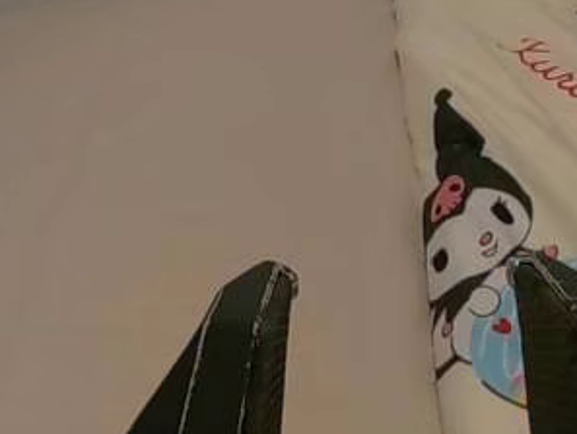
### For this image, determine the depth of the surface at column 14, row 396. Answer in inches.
21.7 inches

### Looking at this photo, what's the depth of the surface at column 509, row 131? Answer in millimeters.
611 millimeters

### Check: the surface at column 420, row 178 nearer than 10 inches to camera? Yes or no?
no

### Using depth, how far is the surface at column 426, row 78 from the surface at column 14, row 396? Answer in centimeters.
40.4 centimeters

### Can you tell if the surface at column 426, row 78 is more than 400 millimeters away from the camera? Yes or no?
yes

